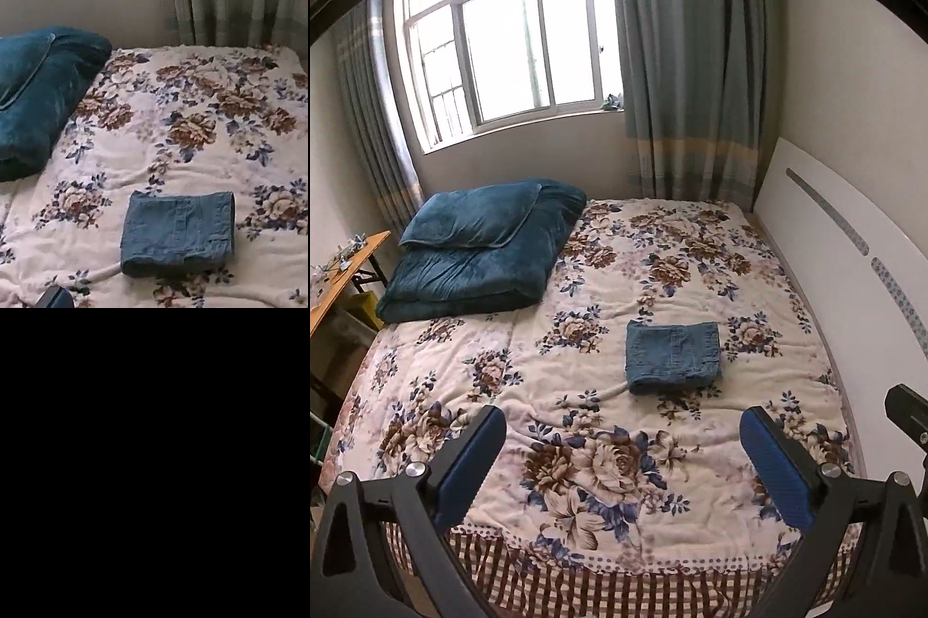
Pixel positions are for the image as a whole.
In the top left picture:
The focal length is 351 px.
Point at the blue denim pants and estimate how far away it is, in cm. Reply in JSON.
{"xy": [179, 233], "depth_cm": 82.4}
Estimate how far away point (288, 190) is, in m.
0.959
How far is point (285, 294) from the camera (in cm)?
75.8
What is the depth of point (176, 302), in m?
0.754
